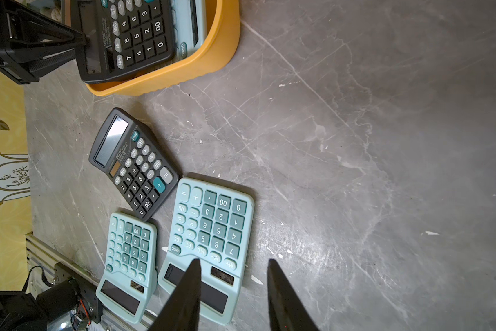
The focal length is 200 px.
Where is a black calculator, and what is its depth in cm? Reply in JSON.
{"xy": [126, 153], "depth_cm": 32.4}
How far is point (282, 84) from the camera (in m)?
0.227
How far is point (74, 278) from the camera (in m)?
0.462
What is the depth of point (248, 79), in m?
0.245
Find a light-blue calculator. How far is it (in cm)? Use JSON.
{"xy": [213, 210], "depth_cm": 26.0}
